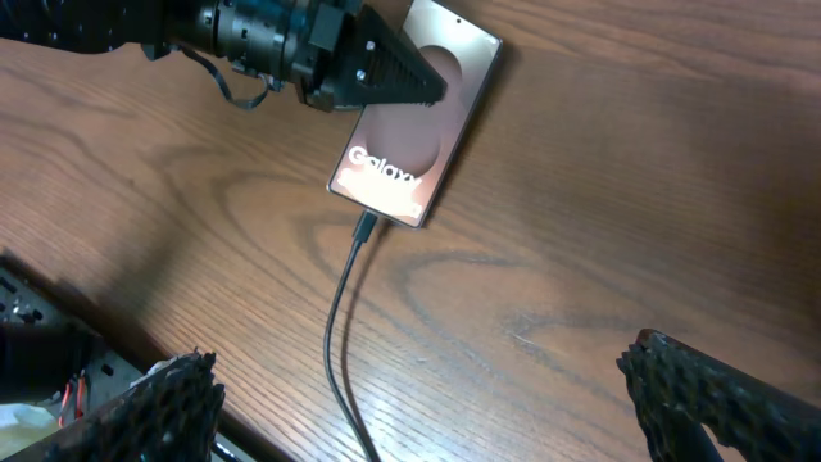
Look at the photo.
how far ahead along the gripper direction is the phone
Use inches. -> 9.8
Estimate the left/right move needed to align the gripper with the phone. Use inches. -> 0.2 left
